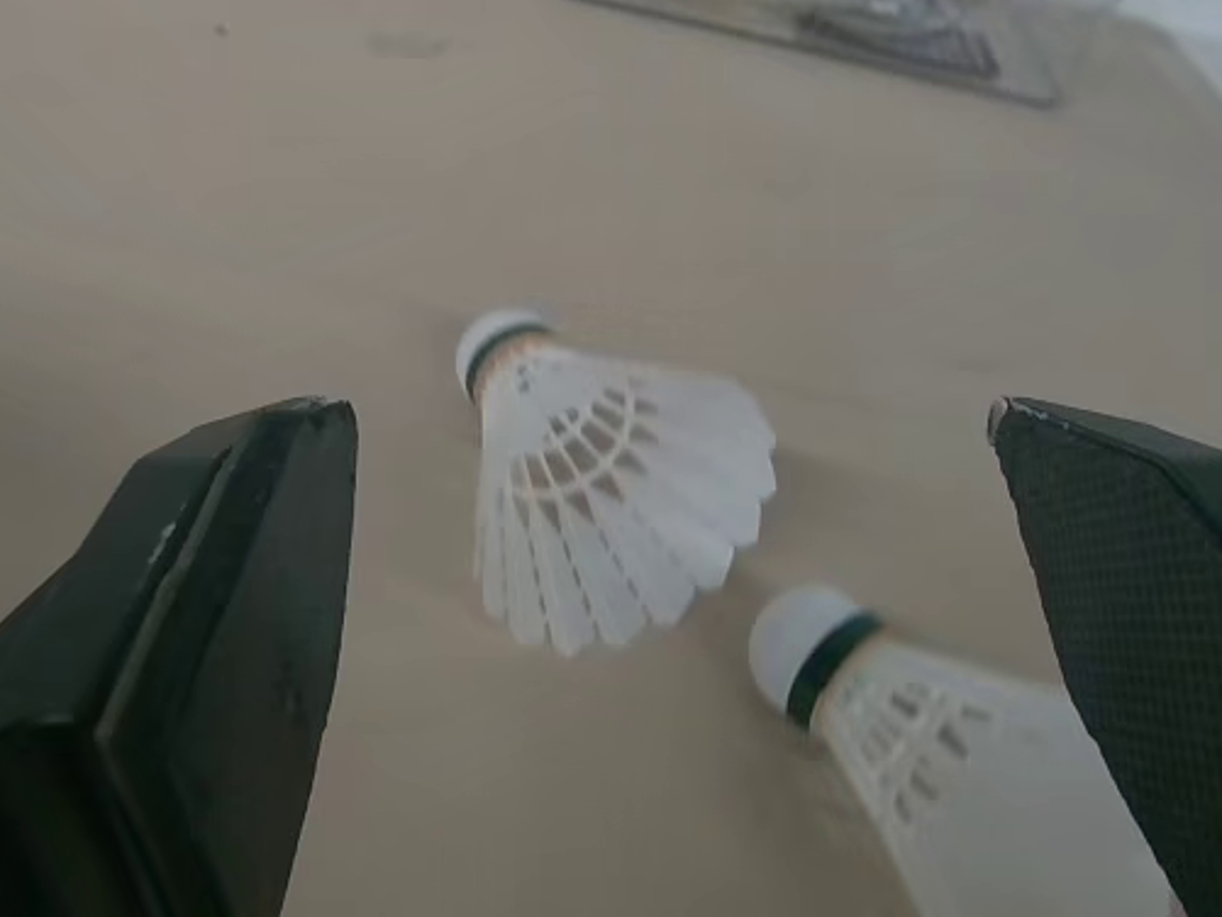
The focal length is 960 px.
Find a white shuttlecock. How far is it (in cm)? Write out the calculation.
Location: (625, 479)
Opposite edges: (478, 488), (769, 460)
Size in the image = sqrt((769 - 478)^2 + (488 - 460)^2) = 292 px
True size: about 6.7 cm
Distance = focal length * true size / size in the image = 960 * 6.7 / 292 = 22.0 cm
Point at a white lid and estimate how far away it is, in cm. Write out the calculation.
Location: (801, 618)
Opposite edges: (757, 680), (830, 589)
Size in the image = sqrt((830 - 757)^2 + (680 - 589)^2) = 117 px
True size: about 2.4 cm
Distance = focal length * true size / size in the image = 960 * 2.4 / 117 = 19.7 cm
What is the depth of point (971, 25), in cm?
49.7
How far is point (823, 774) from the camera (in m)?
0.18
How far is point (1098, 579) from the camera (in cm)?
8.3
